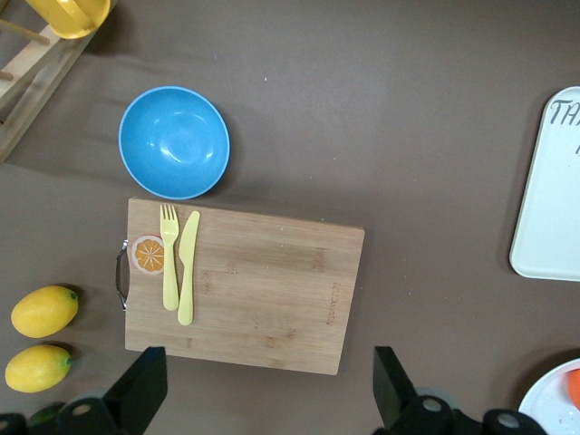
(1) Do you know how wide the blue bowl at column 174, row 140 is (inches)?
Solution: 5.2 inches
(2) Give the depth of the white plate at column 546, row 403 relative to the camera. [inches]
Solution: 22.3 inches
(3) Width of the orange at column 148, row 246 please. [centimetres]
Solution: 4.6 centimetres
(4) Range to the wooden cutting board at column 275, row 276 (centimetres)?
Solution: 50.4 centimetres
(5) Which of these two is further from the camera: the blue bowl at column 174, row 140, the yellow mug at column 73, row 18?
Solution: the blue bowl
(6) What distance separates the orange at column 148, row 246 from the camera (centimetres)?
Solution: 49.1 centimetres
